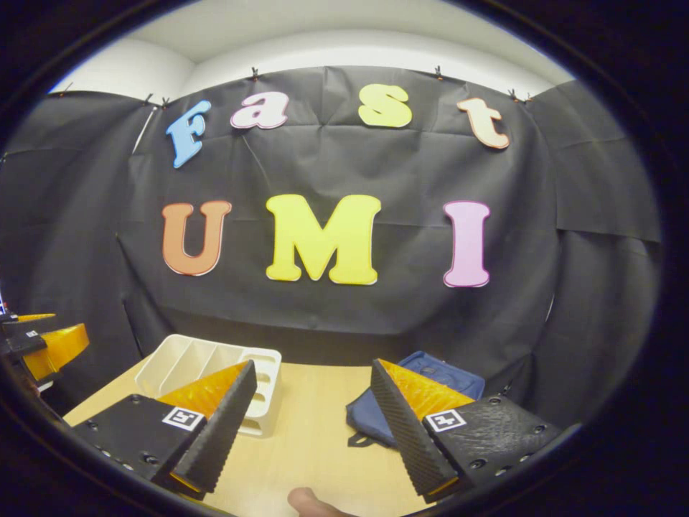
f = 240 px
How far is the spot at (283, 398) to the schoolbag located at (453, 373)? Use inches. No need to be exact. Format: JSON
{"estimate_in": 20}
